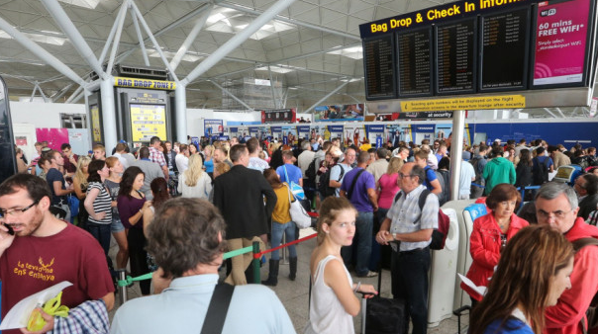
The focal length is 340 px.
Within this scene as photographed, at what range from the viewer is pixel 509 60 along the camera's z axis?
12.4ft

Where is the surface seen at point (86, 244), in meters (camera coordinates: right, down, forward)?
(-1.11, 0.41, 1.74)

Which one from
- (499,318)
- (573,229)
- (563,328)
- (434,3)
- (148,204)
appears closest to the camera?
(499,318)

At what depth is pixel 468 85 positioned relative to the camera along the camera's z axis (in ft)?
13.3

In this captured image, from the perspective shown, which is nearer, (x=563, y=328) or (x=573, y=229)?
(x=563, y=328)

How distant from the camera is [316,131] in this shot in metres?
20.0

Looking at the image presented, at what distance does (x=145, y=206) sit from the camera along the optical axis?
320 cm

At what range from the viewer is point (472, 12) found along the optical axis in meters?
3.97

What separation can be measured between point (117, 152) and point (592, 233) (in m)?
6.72

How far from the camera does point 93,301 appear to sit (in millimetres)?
1636

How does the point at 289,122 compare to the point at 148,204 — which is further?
the point at 289,122

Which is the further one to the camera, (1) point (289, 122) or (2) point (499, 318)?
(1) point (289, 122)

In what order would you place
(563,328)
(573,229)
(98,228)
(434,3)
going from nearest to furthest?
(563,328), (573,229), (98,228), (434,3)

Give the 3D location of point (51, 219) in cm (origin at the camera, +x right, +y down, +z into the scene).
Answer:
(-131, 28, 176)

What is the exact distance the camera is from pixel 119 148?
20.4ft

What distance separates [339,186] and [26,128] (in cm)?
1383

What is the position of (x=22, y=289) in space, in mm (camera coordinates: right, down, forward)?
(-1390, 614, 1657)

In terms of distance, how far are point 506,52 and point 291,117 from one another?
1929 cm

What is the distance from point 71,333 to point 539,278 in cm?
201

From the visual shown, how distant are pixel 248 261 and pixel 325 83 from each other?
3261cm

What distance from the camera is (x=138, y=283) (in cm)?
435

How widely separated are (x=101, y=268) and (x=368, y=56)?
14.6 feet

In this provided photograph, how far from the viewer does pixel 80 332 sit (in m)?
1.55
